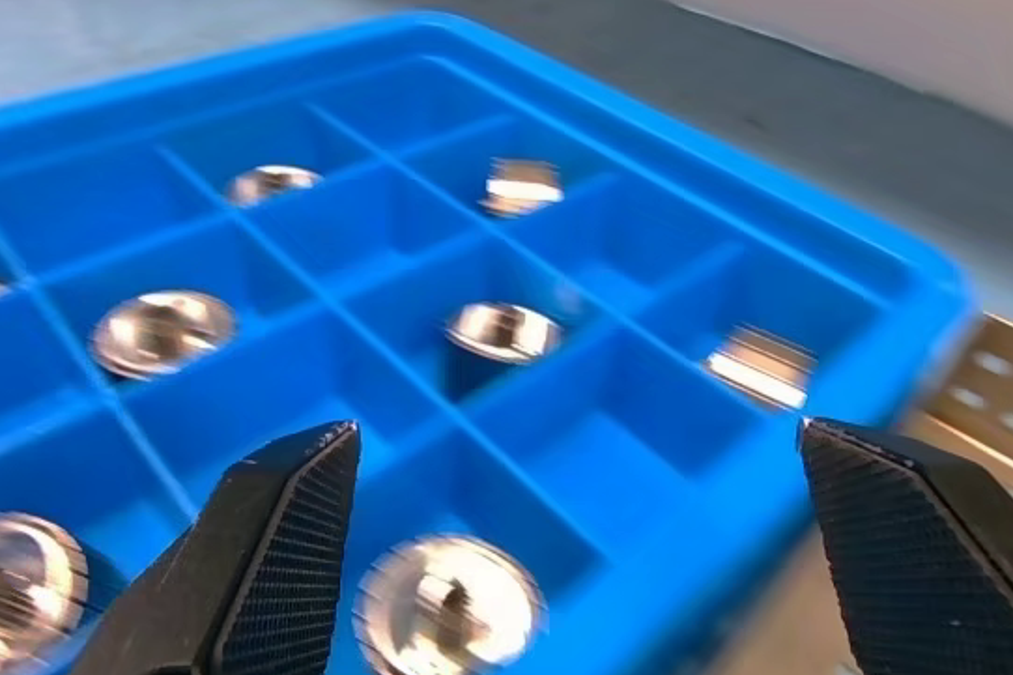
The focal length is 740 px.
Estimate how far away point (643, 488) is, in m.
0.205
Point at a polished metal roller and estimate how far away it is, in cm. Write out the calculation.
Location: (449, 612)
Endpoints: (374, 668), (512, 559)
Apparent size = √((512 - 374)² + (668 - 559)²) = 176 px
Physical size ≈ 3.5 cm
Depth = focal length · physical size / apparent size = 740 · 3.5 / 176 = 14.7 cm
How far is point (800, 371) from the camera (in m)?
0.208
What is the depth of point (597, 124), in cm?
25.0
